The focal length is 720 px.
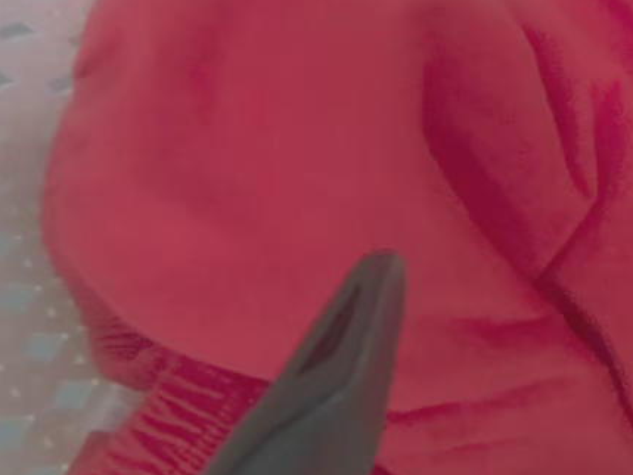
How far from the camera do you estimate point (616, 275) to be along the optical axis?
0.16 metres

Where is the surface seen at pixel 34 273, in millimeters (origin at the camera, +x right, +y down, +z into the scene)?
(-73, 9, 229)

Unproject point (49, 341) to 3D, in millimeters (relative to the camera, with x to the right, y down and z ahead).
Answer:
(-68, 27, 224)

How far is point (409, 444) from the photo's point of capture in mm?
172

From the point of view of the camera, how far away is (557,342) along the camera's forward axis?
16.1cm

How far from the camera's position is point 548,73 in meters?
0.16

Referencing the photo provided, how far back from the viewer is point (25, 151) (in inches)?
9.18

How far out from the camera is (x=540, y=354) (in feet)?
0.53

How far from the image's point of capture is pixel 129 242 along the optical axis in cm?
17.0

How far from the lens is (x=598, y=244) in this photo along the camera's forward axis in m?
0.16

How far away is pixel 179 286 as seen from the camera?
0.558 ft
